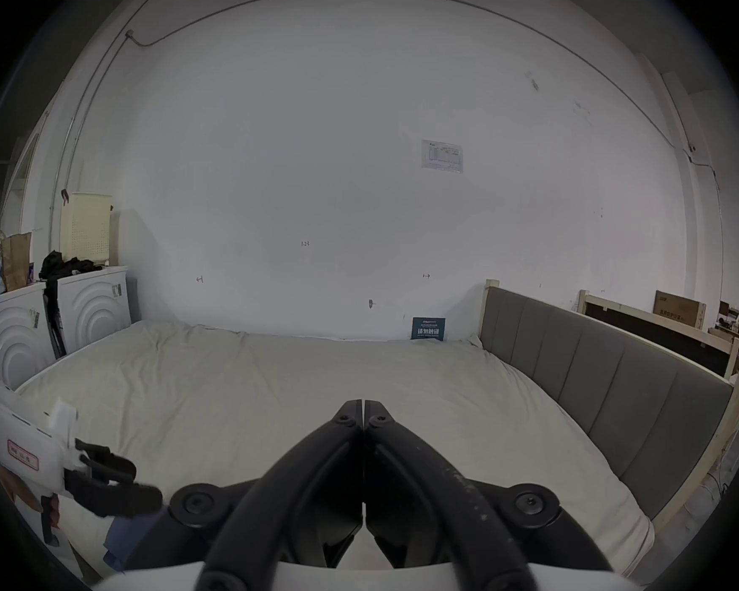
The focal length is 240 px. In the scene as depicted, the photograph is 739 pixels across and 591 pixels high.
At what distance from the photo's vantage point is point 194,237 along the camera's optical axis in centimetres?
109.9

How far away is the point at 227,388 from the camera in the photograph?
0.623 meters

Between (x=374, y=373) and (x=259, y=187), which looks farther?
(x=259, y=187)

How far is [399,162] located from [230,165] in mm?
906

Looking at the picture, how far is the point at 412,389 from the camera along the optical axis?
2.348 feet

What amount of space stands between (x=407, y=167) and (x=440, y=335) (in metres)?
0.888

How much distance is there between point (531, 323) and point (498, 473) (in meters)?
0.552

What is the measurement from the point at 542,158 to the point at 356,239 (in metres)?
1.282

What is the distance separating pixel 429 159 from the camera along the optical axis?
107.9 cm

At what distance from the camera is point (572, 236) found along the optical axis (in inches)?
45.86

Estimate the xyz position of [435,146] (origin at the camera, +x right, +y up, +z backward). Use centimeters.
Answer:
(34.5, 77.5, -106.7)

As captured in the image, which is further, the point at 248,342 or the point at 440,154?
the point at 440,154

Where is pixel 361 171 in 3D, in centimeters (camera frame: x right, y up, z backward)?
(-3.9, 61.1, -108.3)

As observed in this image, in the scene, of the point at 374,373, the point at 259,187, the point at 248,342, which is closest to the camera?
the point at 374,373

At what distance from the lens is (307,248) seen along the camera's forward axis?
1.139m

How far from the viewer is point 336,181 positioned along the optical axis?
3.570ft

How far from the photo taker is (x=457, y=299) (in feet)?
3.967

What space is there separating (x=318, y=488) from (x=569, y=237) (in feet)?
5.801

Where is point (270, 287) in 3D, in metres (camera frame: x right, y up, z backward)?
(-0.506, 0.043, -1.163)

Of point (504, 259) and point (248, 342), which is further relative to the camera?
point (504, 259)

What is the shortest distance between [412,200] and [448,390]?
881 millimetres

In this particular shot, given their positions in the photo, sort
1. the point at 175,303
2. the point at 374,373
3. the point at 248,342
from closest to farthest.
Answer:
the point at 374,373, the point at 248,342, the point at 175,303

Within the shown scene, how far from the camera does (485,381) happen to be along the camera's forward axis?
29.02 inches
